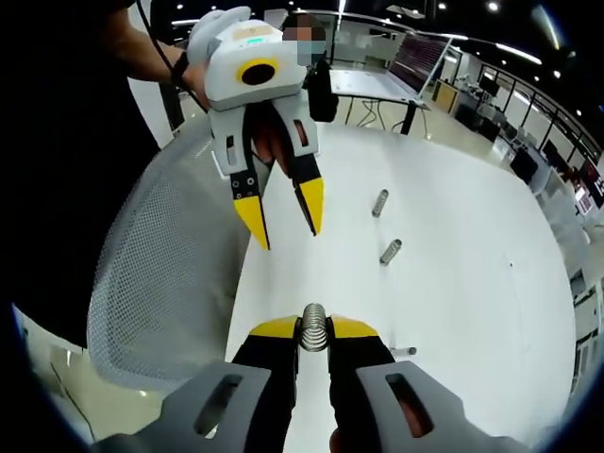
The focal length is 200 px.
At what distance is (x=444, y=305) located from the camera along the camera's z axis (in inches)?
9.90

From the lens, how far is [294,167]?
15.5 centimetres

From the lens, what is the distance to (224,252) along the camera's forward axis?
310mm

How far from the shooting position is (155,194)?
7.96 inches

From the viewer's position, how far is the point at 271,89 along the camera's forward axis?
0.401 feet

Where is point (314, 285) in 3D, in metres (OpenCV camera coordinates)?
(0.007, 0.077, 0.272)

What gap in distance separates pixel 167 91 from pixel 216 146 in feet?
9.09

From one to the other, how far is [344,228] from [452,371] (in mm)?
305

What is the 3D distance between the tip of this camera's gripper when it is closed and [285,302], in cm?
14.1

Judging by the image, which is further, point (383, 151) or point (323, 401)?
point (383, 151)

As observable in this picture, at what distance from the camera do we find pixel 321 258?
0.978ft

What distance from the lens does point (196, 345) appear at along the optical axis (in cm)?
20.3

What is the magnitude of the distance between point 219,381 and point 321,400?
0.694 ft

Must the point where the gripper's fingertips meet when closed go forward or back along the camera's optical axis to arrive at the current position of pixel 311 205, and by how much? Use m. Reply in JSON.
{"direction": "forward", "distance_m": 0.037}

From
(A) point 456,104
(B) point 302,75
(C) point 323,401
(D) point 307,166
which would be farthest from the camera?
(A) point 456,104

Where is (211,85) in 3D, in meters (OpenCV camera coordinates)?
(-0.066, -0.098, 0.096)

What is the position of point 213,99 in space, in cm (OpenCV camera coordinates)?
(-7.0, -9.6, 11.1)

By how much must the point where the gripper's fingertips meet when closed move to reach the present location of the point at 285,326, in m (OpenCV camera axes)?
(-0.017, -0.012, -0.030)

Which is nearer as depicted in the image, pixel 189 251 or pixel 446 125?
pixel 189 251

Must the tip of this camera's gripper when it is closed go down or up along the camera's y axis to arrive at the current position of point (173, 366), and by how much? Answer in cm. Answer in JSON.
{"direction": "down", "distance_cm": 9.3}

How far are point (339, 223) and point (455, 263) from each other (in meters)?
0.23

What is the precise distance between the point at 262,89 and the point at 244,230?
273mm

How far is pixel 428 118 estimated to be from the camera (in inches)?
112.69

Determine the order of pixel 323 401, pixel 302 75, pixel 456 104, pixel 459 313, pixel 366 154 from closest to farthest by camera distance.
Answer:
1. pixel 302 75
2. pixel 323 401
3. pixel 459 313
4. pixel 366 154
5. pixel 456 104

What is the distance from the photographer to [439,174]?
453 mm

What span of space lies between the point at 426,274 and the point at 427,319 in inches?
3.03

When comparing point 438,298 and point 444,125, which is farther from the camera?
point 444,125
